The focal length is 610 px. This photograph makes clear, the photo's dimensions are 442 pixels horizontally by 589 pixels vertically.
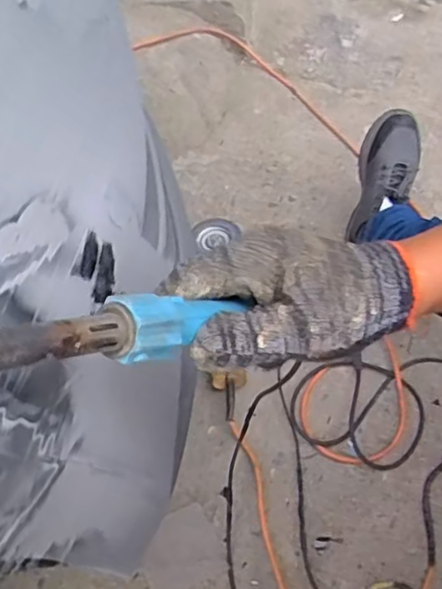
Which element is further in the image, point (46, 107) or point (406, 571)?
point (406, 571)

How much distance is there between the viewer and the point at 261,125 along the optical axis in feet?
4.412

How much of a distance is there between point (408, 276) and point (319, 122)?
43.66 inches

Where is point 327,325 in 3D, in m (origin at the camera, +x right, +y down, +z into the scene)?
(0.052, 0.015, 0.291)

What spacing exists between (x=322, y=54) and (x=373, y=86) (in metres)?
0.180

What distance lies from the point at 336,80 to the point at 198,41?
0.332 meters

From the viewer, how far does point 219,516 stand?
0.822 meters

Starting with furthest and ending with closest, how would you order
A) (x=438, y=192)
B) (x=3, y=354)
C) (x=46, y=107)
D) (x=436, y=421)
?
(x=438, y=192) → (x=436, y=421) → (x=46, y=107) → (x=3, y=354)

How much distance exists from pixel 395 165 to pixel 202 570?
672 mm

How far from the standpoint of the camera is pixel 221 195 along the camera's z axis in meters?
1.223

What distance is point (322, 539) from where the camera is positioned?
79.2cm

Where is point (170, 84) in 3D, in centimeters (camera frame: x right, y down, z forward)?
(-10.5, -44.4, 130.8)

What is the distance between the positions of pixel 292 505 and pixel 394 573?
0.157 metres

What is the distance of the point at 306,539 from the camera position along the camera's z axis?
793 mm

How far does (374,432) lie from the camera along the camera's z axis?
2.844 ft

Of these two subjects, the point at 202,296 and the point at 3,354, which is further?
the point at 202,296

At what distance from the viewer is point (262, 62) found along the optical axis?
1496 millimetres

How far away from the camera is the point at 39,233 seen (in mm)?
273

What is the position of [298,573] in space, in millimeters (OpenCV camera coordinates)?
(100, 358, 767)

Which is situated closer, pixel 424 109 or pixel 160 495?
pixel 160 495

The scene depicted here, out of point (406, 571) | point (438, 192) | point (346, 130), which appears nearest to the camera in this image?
point (406, 571)

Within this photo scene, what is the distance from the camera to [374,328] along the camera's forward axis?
1.006 feet

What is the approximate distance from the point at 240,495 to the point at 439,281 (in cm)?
59.0
